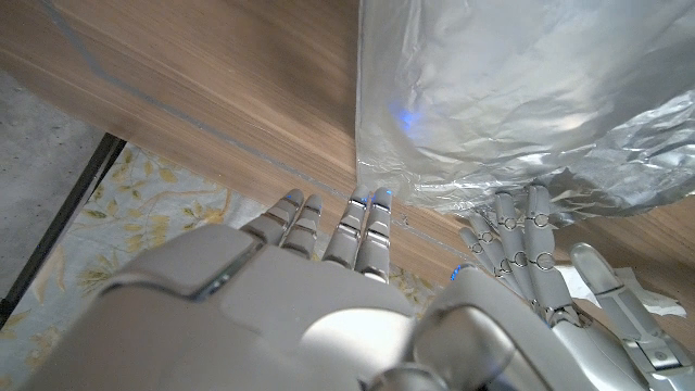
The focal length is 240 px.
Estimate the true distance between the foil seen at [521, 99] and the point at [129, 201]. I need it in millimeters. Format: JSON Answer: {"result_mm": 651}
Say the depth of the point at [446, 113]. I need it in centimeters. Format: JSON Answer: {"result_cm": 16.4}
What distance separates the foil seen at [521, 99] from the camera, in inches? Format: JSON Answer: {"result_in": 5.5}
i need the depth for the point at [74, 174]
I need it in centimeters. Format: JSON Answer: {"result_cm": 50.9}
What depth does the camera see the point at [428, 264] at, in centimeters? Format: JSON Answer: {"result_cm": 52.3}
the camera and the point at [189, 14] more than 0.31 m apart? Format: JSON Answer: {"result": false}
